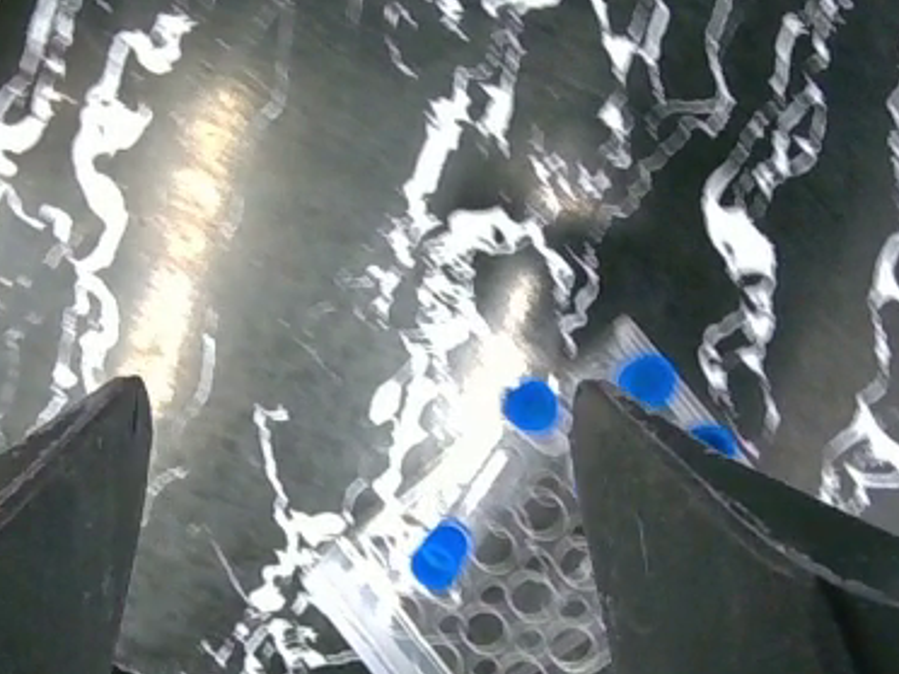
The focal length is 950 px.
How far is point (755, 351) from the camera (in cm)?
29.8
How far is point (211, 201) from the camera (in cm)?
33.8
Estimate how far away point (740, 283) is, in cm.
29.7
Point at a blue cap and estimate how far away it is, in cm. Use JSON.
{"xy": [443, 554], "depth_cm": 23.8}
